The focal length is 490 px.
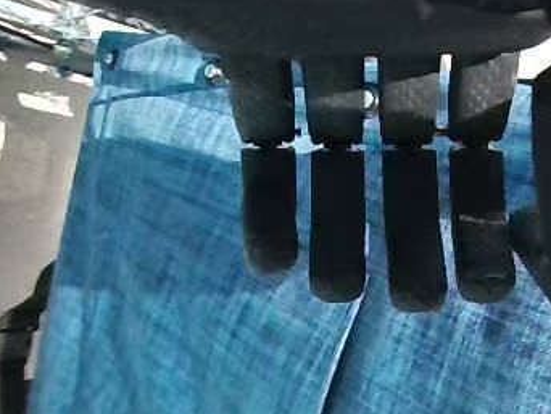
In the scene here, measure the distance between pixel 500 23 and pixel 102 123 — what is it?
1.257 ft

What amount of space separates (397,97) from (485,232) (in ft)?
0.14

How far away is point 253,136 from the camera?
135 mm

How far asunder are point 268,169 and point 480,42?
0.07 m

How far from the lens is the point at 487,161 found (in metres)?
0.12

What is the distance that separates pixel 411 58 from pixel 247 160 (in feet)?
0.19

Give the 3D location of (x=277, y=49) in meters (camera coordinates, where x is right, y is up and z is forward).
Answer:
(0.001, 0.027, 0.086)

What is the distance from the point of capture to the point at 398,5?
0.06m

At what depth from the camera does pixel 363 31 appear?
0.242 ft

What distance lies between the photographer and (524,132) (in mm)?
155

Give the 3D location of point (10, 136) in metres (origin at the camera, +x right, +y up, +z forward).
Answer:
(-0.375, 0.103, 0.821)

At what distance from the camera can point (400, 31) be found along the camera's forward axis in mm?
73

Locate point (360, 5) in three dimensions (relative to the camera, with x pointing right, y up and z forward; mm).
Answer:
(11, 26, 62)

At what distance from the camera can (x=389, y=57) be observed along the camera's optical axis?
0.09 m

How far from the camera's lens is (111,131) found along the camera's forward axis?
1.303ft

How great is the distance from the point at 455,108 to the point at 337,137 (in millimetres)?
32

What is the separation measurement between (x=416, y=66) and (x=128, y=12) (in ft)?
0.21

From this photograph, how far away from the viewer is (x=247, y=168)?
5.53 inches
